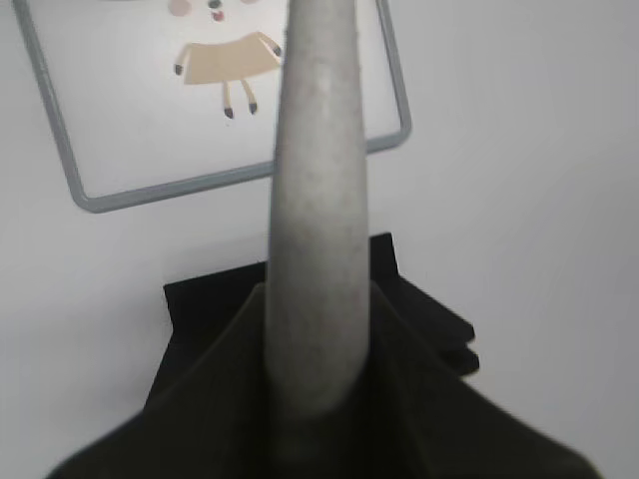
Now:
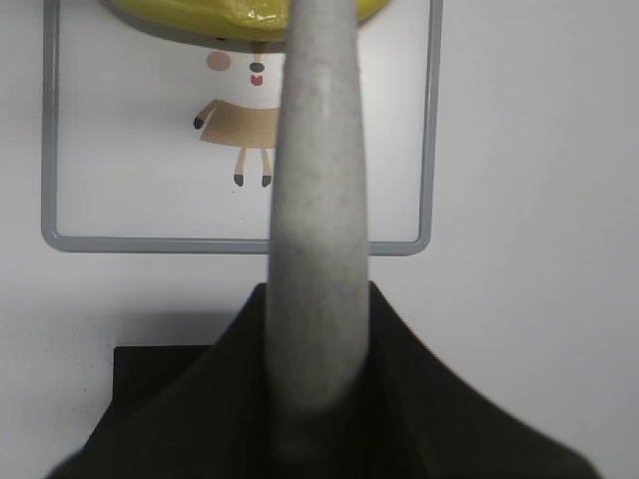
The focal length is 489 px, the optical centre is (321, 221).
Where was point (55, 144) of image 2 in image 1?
[59, 120]
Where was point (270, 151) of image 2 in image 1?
[248, 80]
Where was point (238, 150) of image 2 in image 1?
[221, 85]
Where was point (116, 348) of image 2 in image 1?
[165, 286]
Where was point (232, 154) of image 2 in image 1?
[216, 90]
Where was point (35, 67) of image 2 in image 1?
[20, 55]
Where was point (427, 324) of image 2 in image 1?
[427, 201]
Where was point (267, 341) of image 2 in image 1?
on the gripper
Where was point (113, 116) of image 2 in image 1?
[102, 82]
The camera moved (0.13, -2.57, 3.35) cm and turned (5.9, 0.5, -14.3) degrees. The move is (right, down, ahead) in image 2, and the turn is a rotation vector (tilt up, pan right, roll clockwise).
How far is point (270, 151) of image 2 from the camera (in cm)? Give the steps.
Same point in image 1: (248, 80)
Lens distortion: small
With the camera's turn undone = (248, 80) rotated by (-5.9, -0.5, 14.3) degrees = (276, 119)
Disparity in y = 119 - 151 = -32 px
Pixels from centre = 119 - 221 = -102 px
Depth = (focal length * move down - pixels from centre * move ahead) / disparity = (489 * (-2.57) - (-102) * 3.35) / (-32) = (-1256.73 - (-341.7)) / (-32) = -915.03 / (-32) = 28.6 cm
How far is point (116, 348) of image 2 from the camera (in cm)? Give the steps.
Same point in image 1: (165, 286)
Lens distortion: small
With the camera's turn undone = (165, 286) rotated by (-5.9, -0.5, 14.3) degrees = (140, 296)
Disparity in y = 296 - 348 = -52 px
Pixels from centre = 296 - 221 = 75 px
Depth = (focal length * move down - pixels from centre * move ahead) / disparity = (489 * (-2.57) - 75 * 3.35) / (-52) = (-1256.73 - 251.25) / (-52) = -1507.98 / (-52) = 29.0 cm
